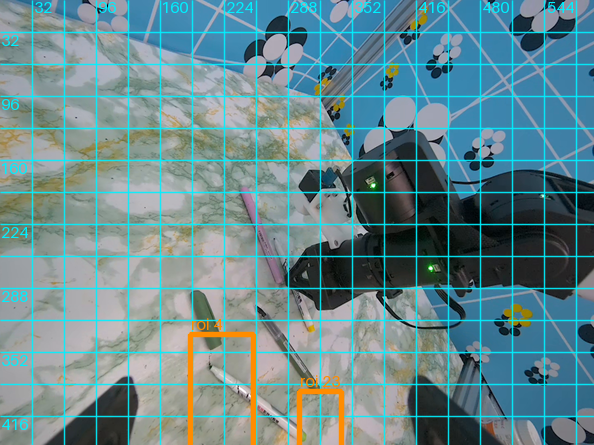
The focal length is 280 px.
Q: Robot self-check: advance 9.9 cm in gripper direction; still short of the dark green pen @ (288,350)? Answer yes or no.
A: yes
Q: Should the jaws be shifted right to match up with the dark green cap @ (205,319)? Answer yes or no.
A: no
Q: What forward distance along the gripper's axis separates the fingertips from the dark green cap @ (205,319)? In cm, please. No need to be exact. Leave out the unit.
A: 15
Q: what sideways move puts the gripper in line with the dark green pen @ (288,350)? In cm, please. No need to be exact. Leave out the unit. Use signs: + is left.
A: -2
